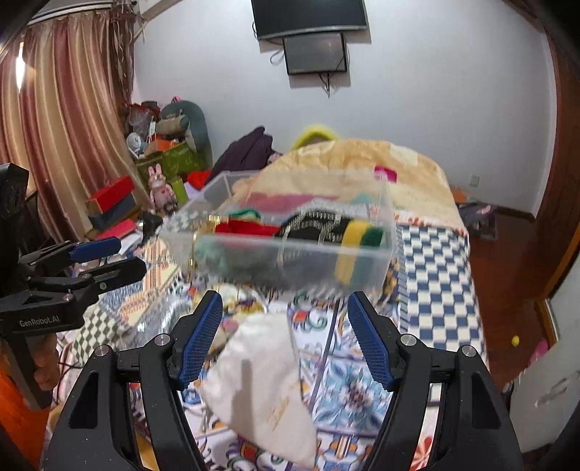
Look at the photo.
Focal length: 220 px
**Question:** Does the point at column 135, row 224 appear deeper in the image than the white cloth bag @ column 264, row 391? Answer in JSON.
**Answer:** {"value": true}

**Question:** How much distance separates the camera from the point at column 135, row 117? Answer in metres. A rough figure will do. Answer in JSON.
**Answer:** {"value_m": 1.47}

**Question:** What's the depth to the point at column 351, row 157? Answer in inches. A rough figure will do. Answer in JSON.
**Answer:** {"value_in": 30}

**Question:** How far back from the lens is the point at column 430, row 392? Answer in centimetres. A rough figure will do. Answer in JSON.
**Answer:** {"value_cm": 13}

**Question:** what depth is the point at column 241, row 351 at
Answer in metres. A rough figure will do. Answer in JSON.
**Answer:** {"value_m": 0.16}

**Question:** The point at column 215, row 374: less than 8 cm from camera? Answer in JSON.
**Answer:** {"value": false}

